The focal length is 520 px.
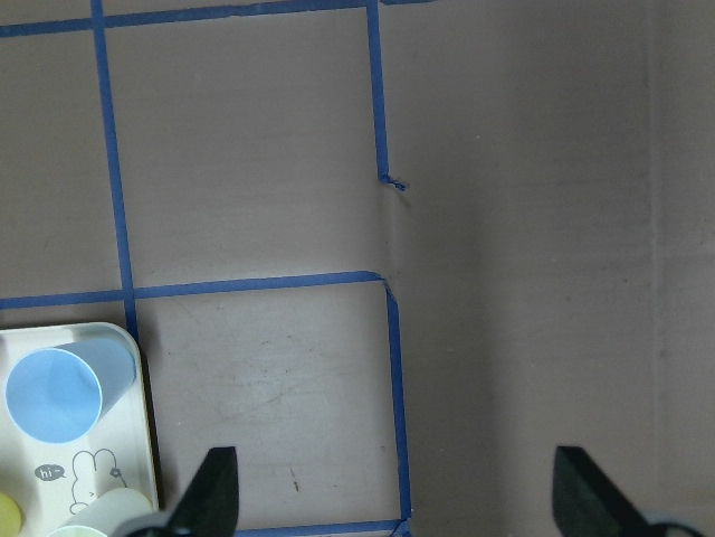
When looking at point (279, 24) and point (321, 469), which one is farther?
point (321, 469)

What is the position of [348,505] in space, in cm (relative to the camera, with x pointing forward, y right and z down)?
(49.2, -1.2, 22.2)

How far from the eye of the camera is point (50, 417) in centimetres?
42.8

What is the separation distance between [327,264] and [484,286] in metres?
0.144

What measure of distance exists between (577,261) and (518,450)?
184 millimetres

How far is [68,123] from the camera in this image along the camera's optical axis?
461 millimetres

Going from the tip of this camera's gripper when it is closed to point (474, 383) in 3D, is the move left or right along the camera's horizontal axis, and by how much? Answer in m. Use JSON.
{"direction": "right", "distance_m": 0.093}

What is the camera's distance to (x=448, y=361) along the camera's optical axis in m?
0.478

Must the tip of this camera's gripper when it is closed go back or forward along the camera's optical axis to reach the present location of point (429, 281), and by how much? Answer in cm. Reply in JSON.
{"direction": "forward", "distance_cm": 31.1}

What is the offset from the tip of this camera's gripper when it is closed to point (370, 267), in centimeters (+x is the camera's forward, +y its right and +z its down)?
(31.1, -0.3, -6.0)

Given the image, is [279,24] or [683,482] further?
[683,482]

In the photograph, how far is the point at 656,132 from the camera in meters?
0.459

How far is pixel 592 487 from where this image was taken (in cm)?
12.2

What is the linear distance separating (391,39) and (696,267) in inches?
13.47

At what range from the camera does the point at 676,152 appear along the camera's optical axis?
0.460 meters

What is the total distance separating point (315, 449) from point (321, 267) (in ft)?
0.561

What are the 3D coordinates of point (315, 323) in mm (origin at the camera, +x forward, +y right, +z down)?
(476, -41, 49)

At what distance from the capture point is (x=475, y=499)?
1.610ft

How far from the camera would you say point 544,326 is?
0.474 metres

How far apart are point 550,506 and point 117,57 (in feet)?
1.870

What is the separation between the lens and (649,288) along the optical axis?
471 mm

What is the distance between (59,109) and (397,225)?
31.8cm

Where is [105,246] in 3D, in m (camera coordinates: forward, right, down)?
(0.471, -0.232, -0.022)

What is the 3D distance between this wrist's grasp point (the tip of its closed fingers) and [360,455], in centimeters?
34.7
